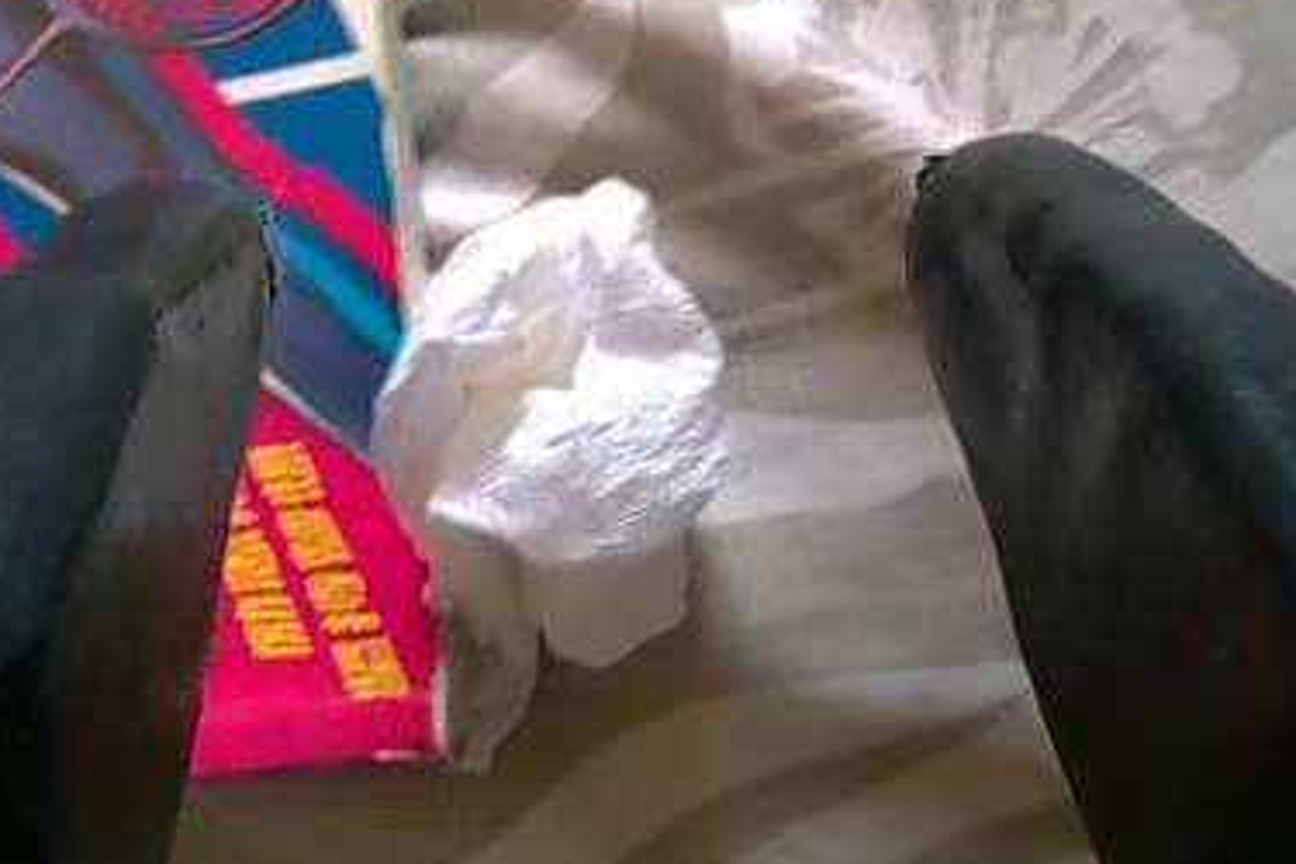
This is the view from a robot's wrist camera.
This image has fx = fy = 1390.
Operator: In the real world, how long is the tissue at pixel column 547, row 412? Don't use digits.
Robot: five centimetres
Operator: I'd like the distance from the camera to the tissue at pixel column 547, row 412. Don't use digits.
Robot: thirteen centimetres
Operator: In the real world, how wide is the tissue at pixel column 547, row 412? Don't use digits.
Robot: three centimetres
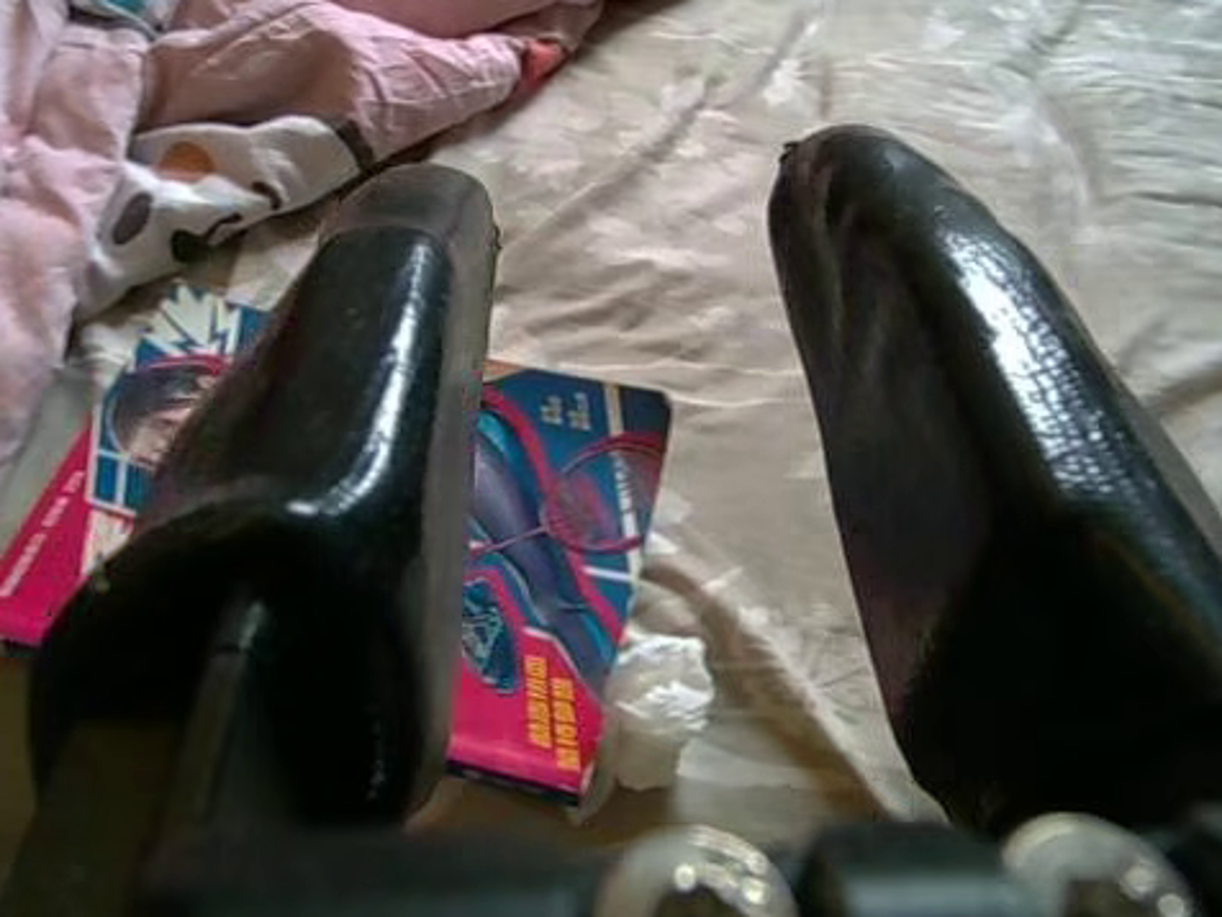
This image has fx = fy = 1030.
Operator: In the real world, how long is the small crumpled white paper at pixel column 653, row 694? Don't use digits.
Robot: four centimetres
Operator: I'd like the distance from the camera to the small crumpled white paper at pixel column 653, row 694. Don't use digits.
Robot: thirty-one centimetres
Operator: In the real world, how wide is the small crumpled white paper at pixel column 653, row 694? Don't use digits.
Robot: three centimetres
